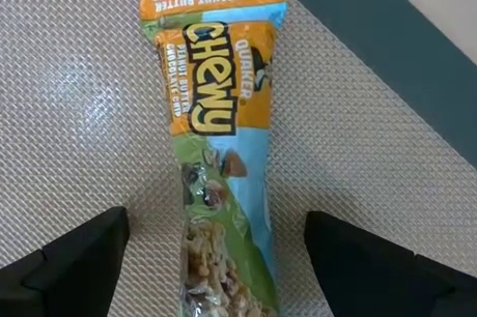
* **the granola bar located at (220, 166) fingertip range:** 2.4 cm
